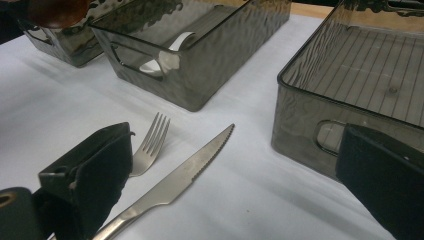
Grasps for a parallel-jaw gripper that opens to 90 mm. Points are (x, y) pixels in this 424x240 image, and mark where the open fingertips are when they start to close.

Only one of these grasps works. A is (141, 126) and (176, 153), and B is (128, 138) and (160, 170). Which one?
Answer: A

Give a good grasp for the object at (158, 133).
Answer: [[145, 129], [172, 149]]

